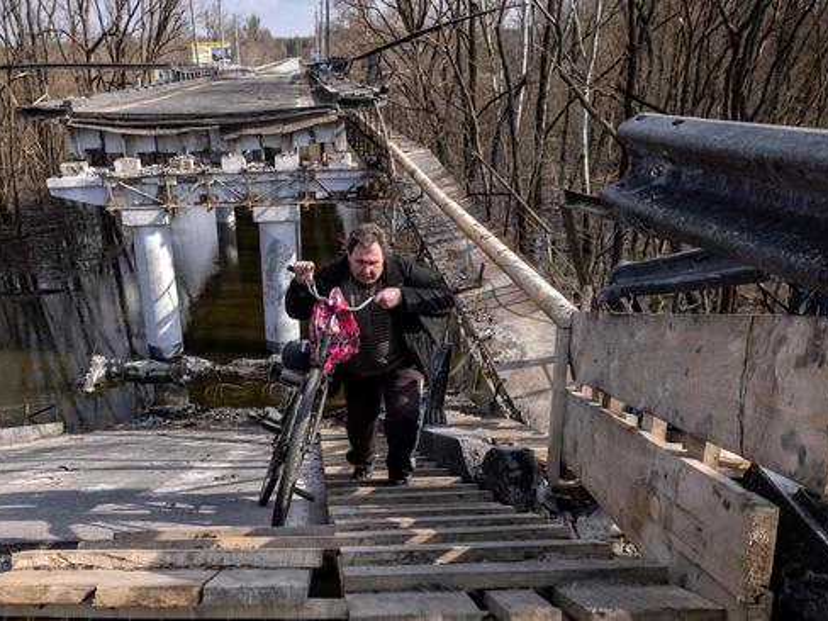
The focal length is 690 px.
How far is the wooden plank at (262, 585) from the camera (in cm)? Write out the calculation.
Opposite edges: (204, 586), (309, 586)
Actual span ≈ 30.4 cm
Span in pixels = 309 − 204 = 105 px
Depth = focal length × actual span ÷ span in pixels = 690 × 30.4 ÷ 105 = 199.8 cm
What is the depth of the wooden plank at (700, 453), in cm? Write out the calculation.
Opposite edges: (684, 443), (719, 458)
Actual span ≈ 12.1 cm
Span in pixels = √((719 − 684)² + (458 − 443)²) = 38 px
Depth = focal length × actual span ÷ span in pixels = 690 × 12.1 ÷ 38 = 219.7 cm
